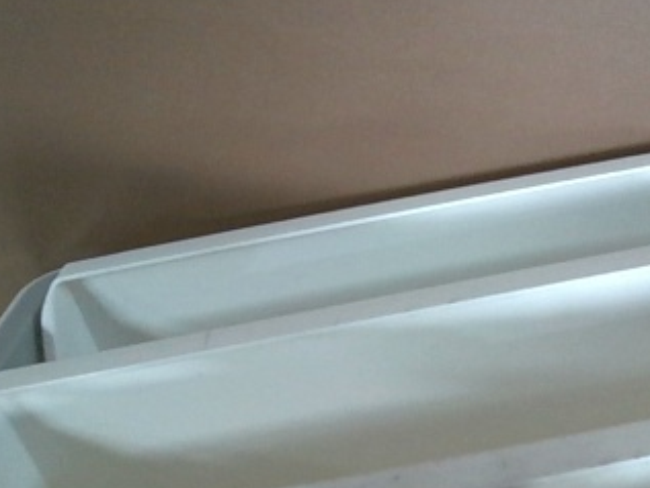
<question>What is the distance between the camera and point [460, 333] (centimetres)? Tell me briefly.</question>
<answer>Approximately 23.2 centimeters.</answer>
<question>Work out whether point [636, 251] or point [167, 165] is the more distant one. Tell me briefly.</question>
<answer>Point [167, 165], by depth.</answer>
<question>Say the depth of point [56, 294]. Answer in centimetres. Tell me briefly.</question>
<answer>Roughly 29.9 centimeters from the viewpoint.</answer>
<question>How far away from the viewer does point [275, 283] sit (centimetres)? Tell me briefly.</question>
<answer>Estimated at 30.0 centimeters.</answer>
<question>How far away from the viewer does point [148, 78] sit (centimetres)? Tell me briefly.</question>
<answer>About 28.6 centimeters.</answer>
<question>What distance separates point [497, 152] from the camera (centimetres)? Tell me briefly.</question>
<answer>Looks like 29.6 centimeters.</answer>
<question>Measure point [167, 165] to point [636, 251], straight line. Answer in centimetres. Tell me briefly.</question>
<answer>16.9 centimeters</answer>
